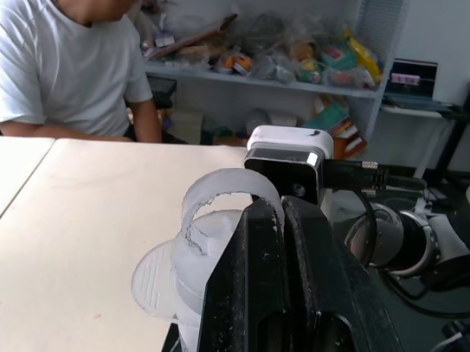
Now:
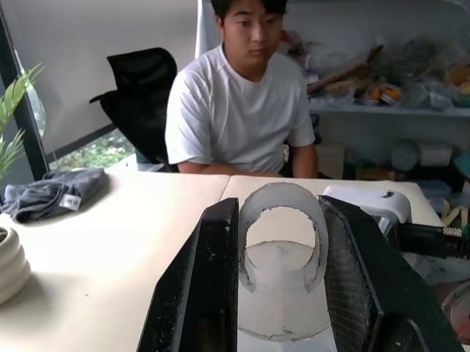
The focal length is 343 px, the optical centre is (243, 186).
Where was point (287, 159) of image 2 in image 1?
[132, 121]
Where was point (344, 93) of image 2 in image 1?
[199, 59]
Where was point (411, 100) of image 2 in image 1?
[260, 71]
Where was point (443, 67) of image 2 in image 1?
[289, 43]
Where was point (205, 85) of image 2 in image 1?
[27, 27]
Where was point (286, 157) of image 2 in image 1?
[131, 120]
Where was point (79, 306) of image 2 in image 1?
out of view
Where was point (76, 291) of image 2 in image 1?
out of view
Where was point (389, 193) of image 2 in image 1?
moved
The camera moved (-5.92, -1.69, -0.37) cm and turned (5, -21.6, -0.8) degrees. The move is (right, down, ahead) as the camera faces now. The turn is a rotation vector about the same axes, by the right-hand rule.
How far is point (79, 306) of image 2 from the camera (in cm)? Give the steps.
Match in image 1: out of view, so can't triangulate
Depth by eye ≈ 39.1 cm
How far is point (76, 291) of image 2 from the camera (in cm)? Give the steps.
Match in image 1: out of view, so can't triangulate
Depth by eye ≈ 41.4 cm
